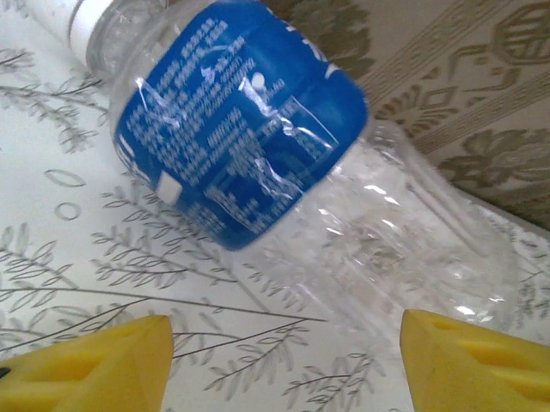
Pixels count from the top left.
closer to camera (the back wall at (464,77) vs point (507,201)) = The back wall at (464,77)
closer to camera (point (495,53) vs point (534,167)) = Point (495,53)
closer to camera (point (398,45) vs point (54,151)) = Point (54,151)
closer to camera (point (454,171) vs point (491,55)) = Point (491,55)
